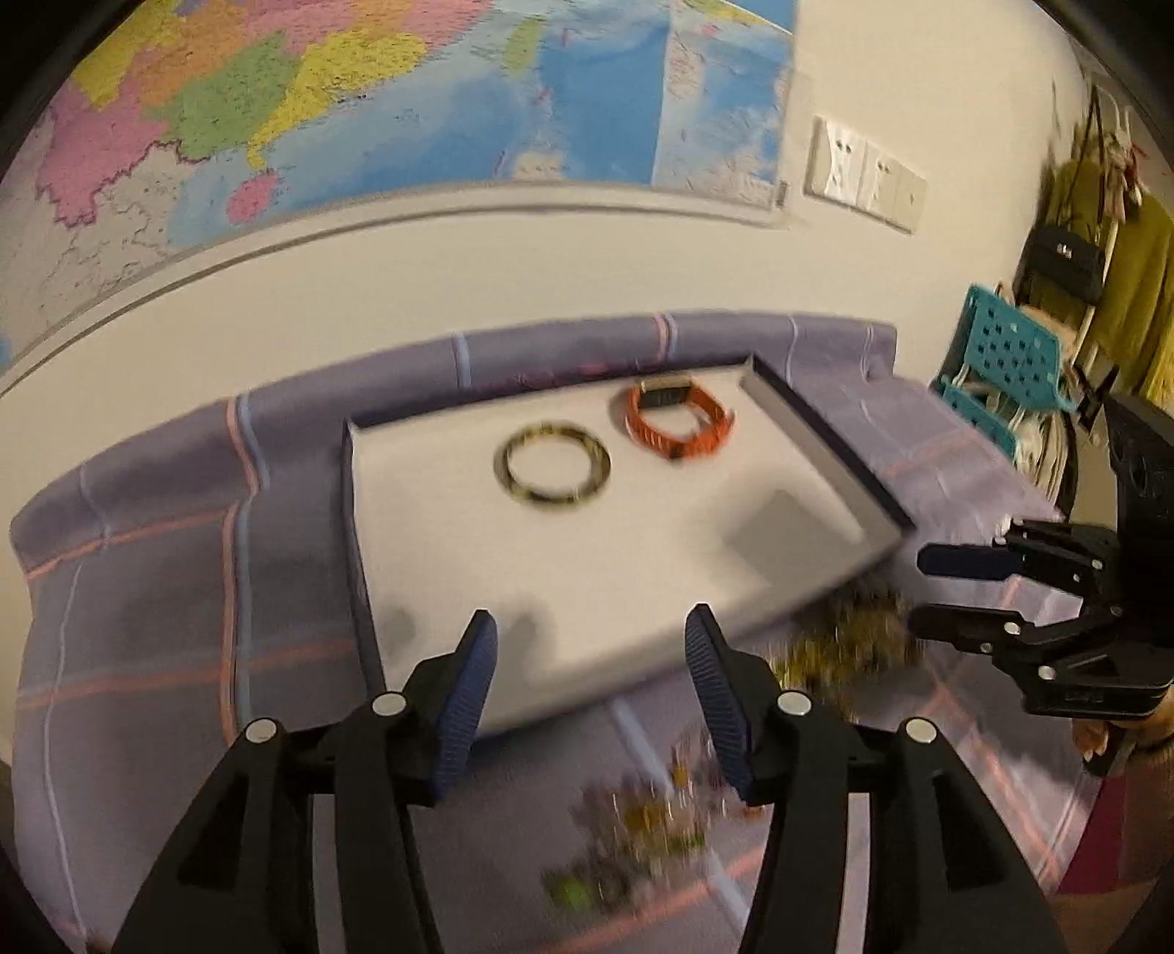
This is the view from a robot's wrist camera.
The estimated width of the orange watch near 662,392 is 68 mm.
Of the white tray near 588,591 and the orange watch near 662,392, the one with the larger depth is the orange watch.
